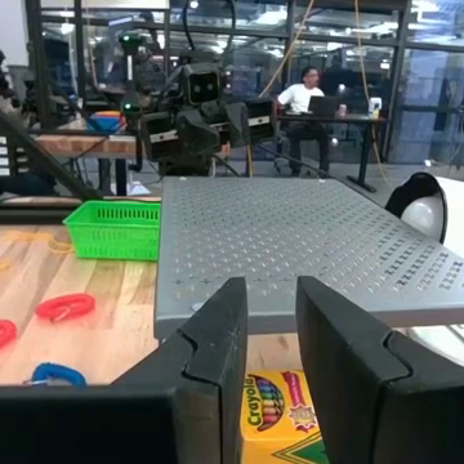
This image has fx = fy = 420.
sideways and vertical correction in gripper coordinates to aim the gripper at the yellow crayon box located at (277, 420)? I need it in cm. right by 1.5cm, then down by 17.1cm
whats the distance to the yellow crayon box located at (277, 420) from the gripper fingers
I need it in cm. 21.5cm
